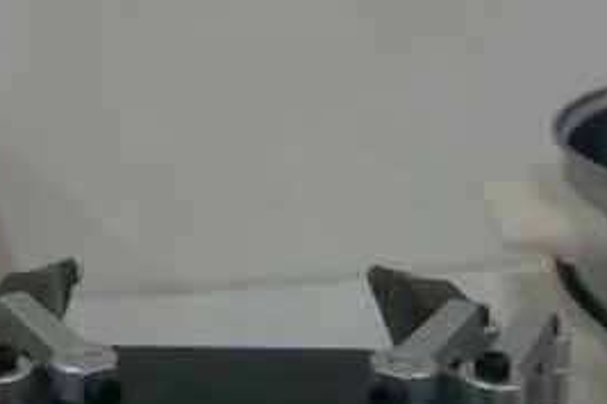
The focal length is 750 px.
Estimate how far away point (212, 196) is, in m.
0.729
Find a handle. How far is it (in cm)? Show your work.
Position in the image: (549, 223)
Edges: (496, 232), (593, 208)
Size in the image = sqrt((593 - 496)^2 + (232 - 208)^2) = 100 px
Actual size ≈ 4.4 cm
Distance = focal length * actual size / size in the image = 750 * 4.4 / 100 = 33.0 cm
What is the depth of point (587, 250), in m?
0.324
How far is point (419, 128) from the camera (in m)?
0.690
